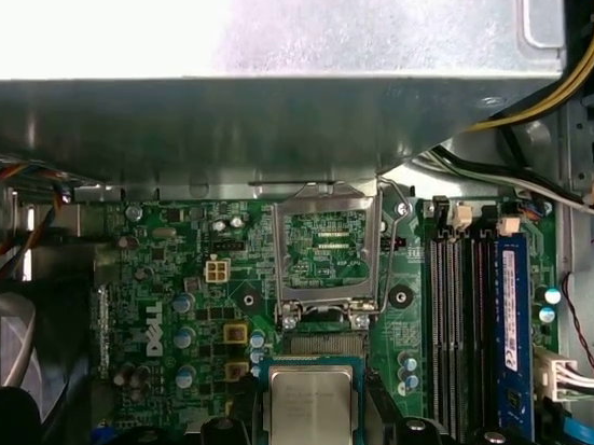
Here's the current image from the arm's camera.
closer one (the grey power-supply box at column 264, row 57, the cpu at column 313, row 409) = grey power-supply box
nearer of pixel column 475, row 413 and pixel column 334, row 100 = pixel column 334, row 100
depth margin the empty socket at column 315, row 344 over pixel column 307, row 21 (inches) = 5.4
camera depth of pixel column 469, row 247 (inches) = 8.3
pixel column 262, row 252 or pixel column 215, row 111 in front = pixel column 215, row 111
